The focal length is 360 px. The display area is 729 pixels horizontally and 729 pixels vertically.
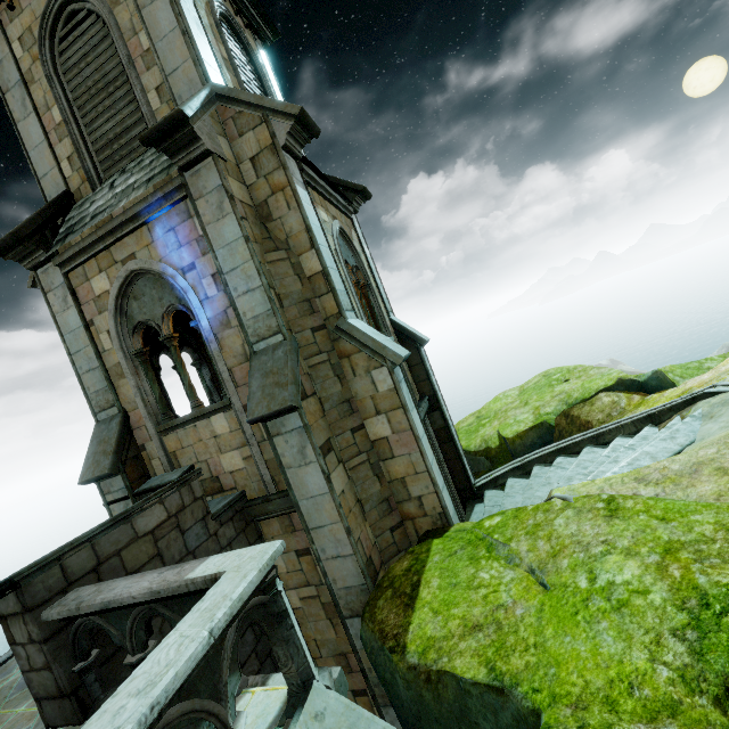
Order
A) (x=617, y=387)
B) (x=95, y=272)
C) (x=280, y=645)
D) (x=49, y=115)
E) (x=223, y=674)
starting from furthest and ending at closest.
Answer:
(x=617, y=387)
(x=49, y=115)
(x=95, y=272)
(x=280, y=645)
(x=223, y=674)

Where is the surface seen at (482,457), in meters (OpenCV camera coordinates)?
(3.89, 3.07, 12.04)

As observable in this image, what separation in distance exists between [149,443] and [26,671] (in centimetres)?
408

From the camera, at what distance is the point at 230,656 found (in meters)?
2.58

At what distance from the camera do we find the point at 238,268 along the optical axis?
21.1 ft

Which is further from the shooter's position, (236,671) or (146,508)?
(146,508)

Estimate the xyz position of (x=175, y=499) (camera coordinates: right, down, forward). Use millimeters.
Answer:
(-2923, 2093, 5652)

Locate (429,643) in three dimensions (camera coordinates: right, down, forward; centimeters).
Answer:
(80, 341, 446)

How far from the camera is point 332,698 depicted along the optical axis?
3039 millimetres

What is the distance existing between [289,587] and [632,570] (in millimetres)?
5848

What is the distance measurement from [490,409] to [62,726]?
43.6 ft

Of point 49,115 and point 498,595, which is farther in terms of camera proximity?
point 49,115

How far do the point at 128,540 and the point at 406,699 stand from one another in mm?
4034

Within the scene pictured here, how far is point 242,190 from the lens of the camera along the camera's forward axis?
6.76 metres

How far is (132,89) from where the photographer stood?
7.56m

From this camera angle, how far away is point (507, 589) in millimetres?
4469

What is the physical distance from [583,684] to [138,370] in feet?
27.0

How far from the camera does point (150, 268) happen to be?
22.6ft

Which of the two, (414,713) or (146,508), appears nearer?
(414,713)

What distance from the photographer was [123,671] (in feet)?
14.0

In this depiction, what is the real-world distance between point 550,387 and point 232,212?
36.2 ft

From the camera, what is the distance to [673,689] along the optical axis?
2.82m

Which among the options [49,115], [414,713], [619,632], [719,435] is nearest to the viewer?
[619,632]
